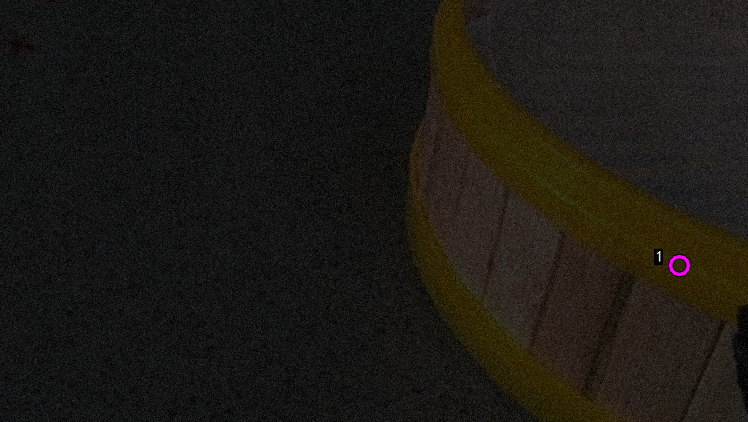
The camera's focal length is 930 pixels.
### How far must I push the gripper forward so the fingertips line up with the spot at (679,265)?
0.061 m

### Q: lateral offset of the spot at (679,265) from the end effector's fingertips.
0.070 m right

